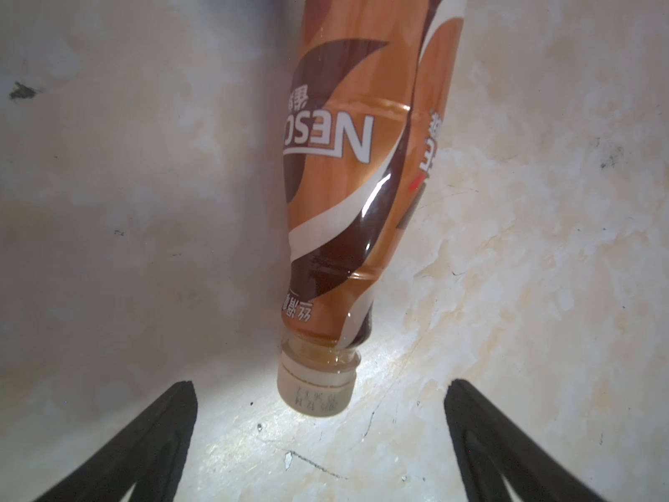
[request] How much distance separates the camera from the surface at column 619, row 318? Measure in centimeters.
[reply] roughly 20.7 cm
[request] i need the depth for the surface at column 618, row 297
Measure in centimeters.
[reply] roughly 20.6 cm
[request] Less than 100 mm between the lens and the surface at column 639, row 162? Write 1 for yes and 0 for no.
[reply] 0
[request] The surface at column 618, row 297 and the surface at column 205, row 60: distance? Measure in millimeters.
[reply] roughly 289 mm
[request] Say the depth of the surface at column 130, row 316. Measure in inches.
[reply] roughly 4.4 in
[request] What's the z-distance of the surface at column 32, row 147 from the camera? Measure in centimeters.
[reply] roughly 9.9 cm
